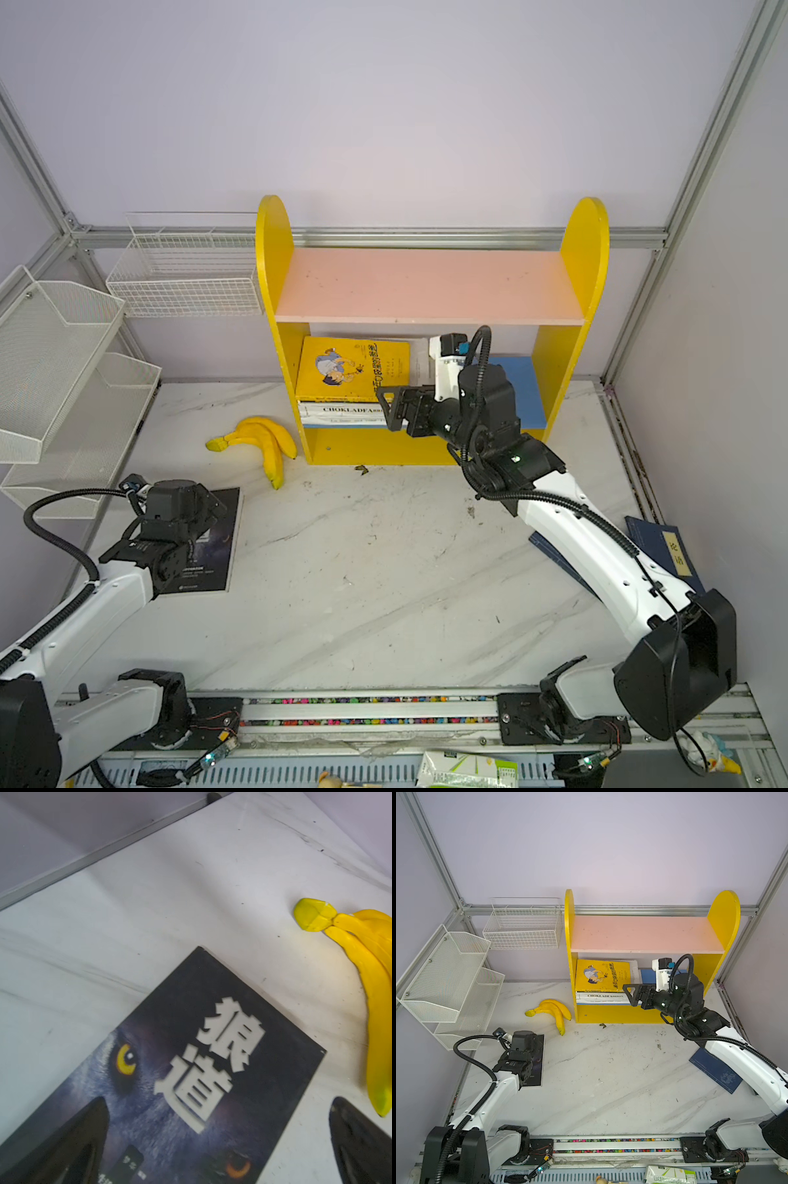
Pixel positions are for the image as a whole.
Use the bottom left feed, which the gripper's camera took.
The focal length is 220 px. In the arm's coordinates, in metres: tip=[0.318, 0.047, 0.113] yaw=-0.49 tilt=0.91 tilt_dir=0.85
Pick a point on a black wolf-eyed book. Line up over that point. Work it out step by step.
Black wolf-eyed book: pixel (185, 1063)
Where the gripper would land: (193, 1100)
Gap right in the picture ≈ -0.008 m
Gap up in the picture ≈ 0.024 m
Picture right, in the arm's axes = (cos(yaw), sin(yaw)) = (cos(-0.49), sin(-0.49)) = (0.882, -0.471)
Picture up, in the arm's axes = (-sin(yaw), cos(yaw)) = (0.471, 0.882)
Move = gap right × picture right + gap up × picture up = -0.008 × (0.882, -0.471) + 0.024 × (0.471, 0.882) = (0.004, 0.025) m
Target = tip + move = (0.318, 0.047) + (0.004, 0.025) = (0.322, 0.072) m
Distance to move = √(0.004² + 0.025²) = 0.025 m
Lined up before moving (within 0.02 m)? 0.025 ≥ 0.02, so no
